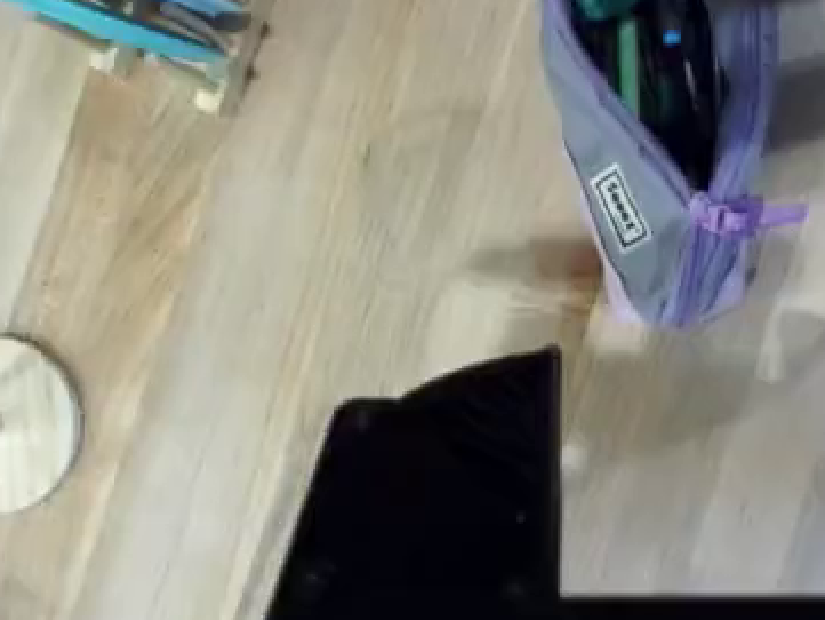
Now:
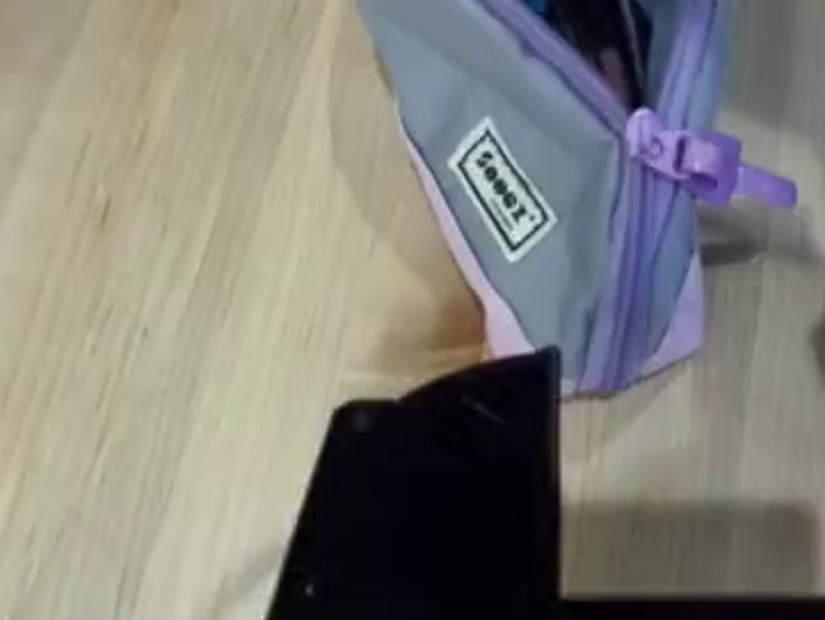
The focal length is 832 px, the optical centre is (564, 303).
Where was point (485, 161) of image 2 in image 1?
[612, 188]
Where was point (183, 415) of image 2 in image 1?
[415, 299]
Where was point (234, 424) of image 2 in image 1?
[444, 309]
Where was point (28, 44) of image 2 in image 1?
[313, 24]
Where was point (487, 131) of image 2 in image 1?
[616, 171]
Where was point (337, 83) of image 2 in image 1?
[520, 79]
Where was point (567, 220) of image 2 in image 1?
[657, 241]
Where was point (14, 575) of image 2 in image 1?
[320, 378]
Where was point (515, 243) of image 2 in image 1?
[626, 242]
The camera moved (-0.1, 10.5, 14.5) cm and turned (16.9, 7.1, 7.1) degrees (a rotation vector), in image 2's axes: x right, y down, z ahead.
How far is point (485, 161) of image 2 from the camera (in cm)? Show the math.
In image 1: (612, 188)
Lens distortion: small
Corrected for the turn = (612, 188) rotated by (-16.9, -7.1, -7.1) degrees = (509, 436)
Disparity in y = 436 − 161 = 275 px
Pixels from centre = 436 − 303 = 133 px
Depth = (focal length × move down − pixels from centre × move ahead) ÷ disparity = (832 × 10.5 − 133 × 14.5) ÷ 275 = (8736 − 1928.5) ÷ 275 = 6807.5 ÷ 275 = 24.8 cm
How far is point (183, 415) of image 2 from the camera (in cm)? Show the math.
In image 1: (415, 299)
Lens distortion: small
Corrected for the turn = (415, 299) rotated by (-16.9, -7.1, -7.1) degrees = (312, 582)
Disparity in y = 582 − 415 = 167 px
Pixels from centre = 582 − 303 = 279 px
Depth = (focal length × move down − pixels from centre × move ahead) ÷ disparity = (832 × 10.5 − 279 × 14.5) ÷ 167 = (8736 − 4045.5) ÷ 167 = 4690.5 ÷ 167 = 28.1 cm
